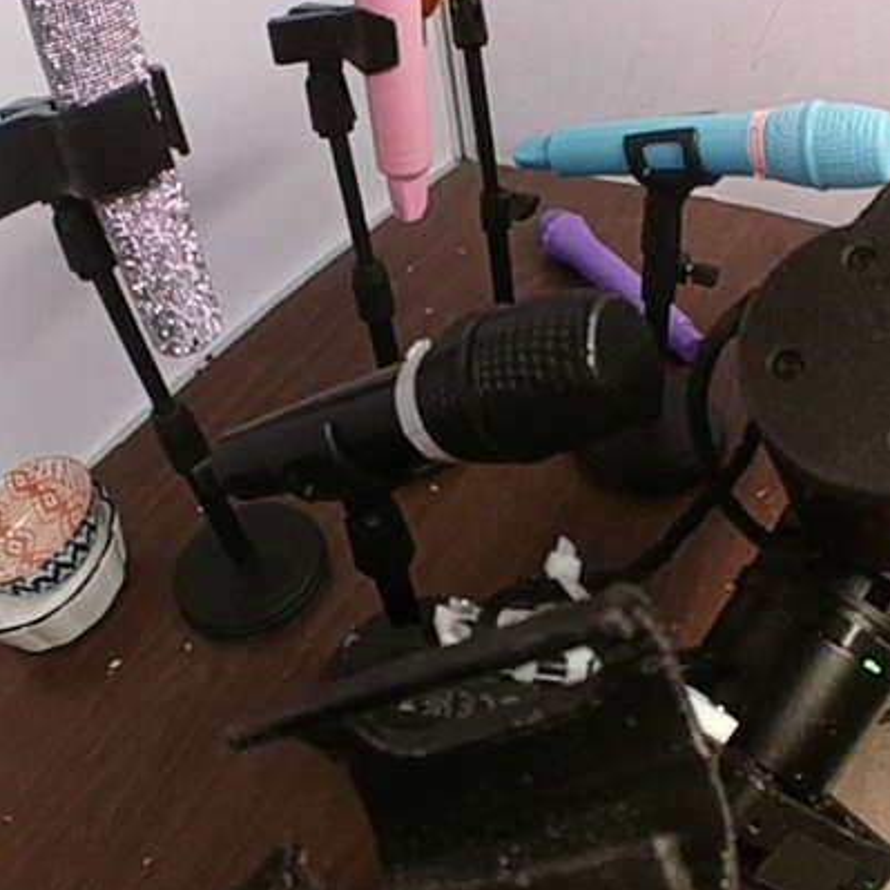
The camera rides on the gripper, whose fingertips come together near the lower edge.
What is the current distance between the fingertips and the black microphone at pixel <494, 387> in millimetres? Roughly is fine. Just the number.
125
